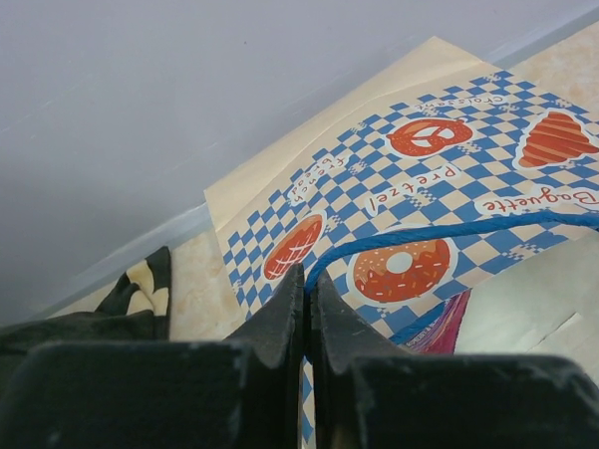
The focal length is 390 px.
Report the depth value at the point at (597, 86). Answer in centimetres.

45 cm

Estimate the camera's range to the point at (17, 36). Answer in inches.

13 in

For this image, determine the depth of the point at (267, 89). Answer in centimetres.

45 cm

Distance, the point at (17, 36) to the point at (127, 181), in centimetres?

19 cm

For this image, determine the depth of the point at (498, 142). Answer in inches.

9 in

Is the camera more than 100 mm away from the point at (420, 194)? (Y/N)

Y

